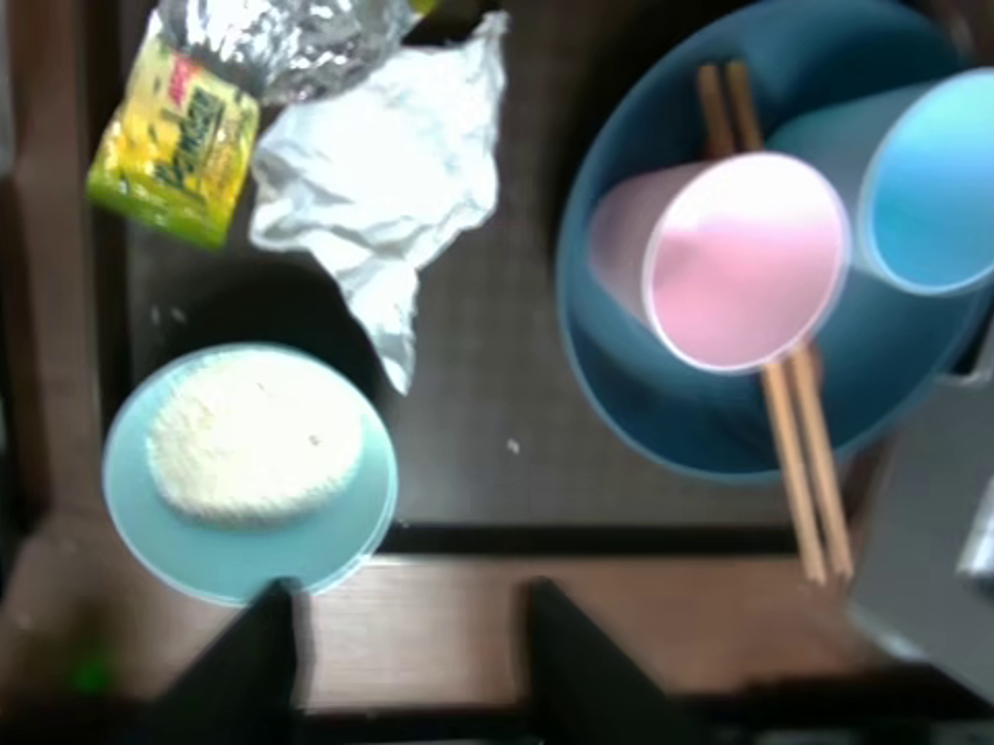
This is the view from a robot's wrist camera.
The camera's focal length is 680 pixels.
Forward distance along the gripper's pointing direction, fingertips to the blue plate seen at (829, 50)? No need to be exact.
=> 236 millimeters.
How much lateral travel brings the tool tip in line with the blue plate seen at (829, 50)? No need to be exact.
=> 176 millimeters to the right.
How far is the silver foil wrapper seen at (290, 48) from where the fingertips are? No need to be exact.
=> 231 millimeters.
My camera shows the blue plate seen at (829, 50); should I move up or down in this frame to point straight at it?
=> Up.
